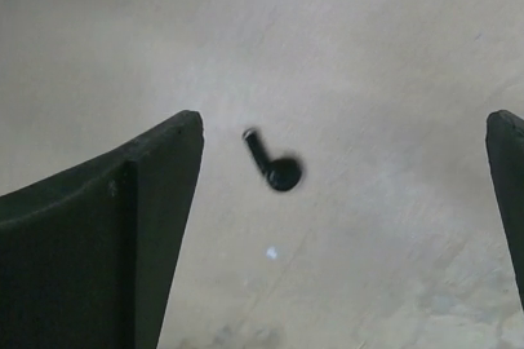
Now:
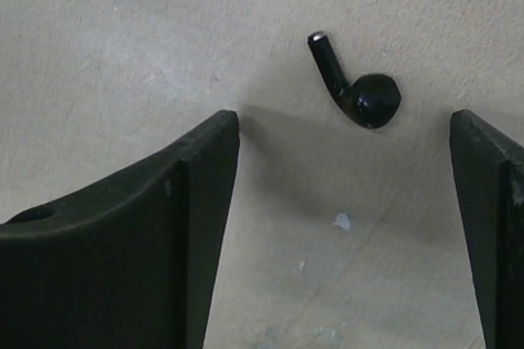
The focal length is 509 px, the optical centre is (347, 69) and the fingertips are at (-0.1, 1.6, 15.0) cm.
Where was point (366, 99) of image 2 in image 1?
[277, 174]
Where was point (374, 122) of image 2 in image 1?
[285, 189]
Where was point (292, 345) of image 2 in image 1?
[242, 339]
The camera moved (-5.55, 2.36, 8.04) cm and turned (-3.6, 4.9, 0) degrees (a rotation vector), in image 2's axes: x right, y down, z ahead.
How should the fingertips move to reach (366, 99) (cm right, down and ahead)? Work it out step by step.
Same point in image 1: (277, 174)
Lens distortion: small
With the camera's turn undone = (277, 174) rotated by (3.6, -4.9, 0) degrees = (233, 142)
Disparity in x = 233 - 366 = -133 px
Pixels from centre = 233 - 347 = -114 px
Depth = (focal length * move right - pixels from centre * move ahead) / disparity = (509 * (-5.55) - (-114) * 8.04) / (-133) = (-2824.95 - (-916.56)) / (-133) = -1908.39 / (-133) = 14.3 cm
Right of the camera = (x - centre x) * depth / focal length = (366 - 347) * 14.3 / 509 = 0.5 cm
Down from the camera = (y - centre y) * depth / focal length = (99 - 69) * 14.3 / 509 = 0.8 cm
From the fingertips = (right, down, depth) - fingertips = (0.5, 0.8, 14.3) - (-0.1, 1.6, 15.0) = (0.6, -0.8, -0.7) cm
Between the fingers? yes
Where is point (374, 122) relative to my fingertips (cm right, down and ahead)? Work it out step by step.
Same point in image 1: (285, 189)
Lens distortion: small
With the camera's turn undone = (285, 189) rotated by (3.6, -4.9, 0) degrees = (241, 157)
Disparity in x = 241 - 374 = -133 px
Pixels from centre = 241 - 347 = -106 px
Depth = (focal length * move right - pixels from centre * move ahead) / disparity = (509 * (-5.55) - (-106) * 8.04) / (-133) = (-2824.95 - (-852.24)) / (-133) = -1972.71 / (-133) = 14.8 cm
Right of the camera = (x - centre x) * depth / focal length = (374 - 347) * 14.8 / 509 = 0.8 cm
Down from the camera = (y - centre y) * depth / focal length = (122 - 69) * 14.8 / 509 = 1.5 cm
From the fingertips = (right, down, depth) - fingertips = (0.8, 1.5, 14.8) - (-0.1, 1.6, 15.0) = (0.9, -0.1, -0.2) cm
Between the fingers? yes
